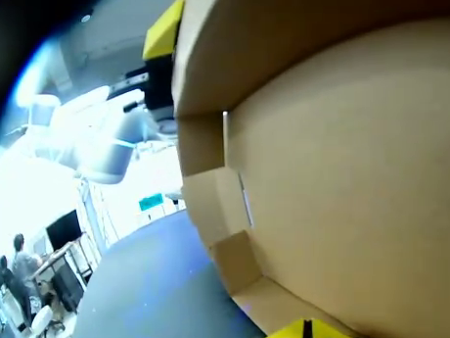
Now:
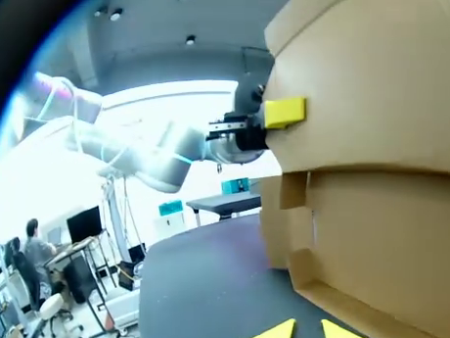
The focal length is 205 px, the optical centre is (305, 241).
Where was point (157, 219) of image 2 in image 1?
[138, 215]
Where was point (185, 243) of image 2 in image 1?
[140, 238]
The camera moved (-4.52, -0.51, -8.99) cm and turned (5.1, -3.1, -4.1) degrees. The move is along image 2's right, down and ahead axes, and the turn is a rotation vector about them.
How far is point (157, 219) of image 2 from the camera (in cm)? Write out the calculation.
Same point in image 1: (138, 215)
Lens distortion: too large to triangulate
Estimated depth ~ 211.0 cm
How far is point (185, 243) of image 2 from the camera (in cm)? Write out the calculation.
Same point in image 1: (140, 238)
Lens distortion: too large to triangulate
Estimated depth ~ 47.2 cm
